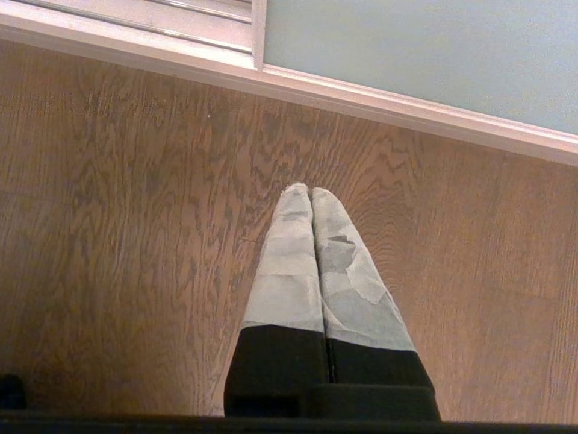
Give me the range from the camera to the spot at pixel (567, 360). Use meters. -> It's roughly 0.620 metres from the lens.
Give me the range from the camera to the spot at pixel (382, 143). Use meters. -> It's roughly 0.590 metres from the lens.
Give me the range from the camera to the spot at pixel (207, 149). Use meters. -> It's roughly 0.566 metres from the lens.
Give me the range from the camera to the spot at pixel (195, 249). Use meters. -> It's roughly 0.562 metres from the lens.
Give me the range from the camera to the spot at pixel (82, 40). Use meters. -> It's roughly 0.511 metres from the lens.
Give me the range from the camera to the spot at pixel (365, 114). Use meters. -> It's roughly 0.577 metres from the lens.
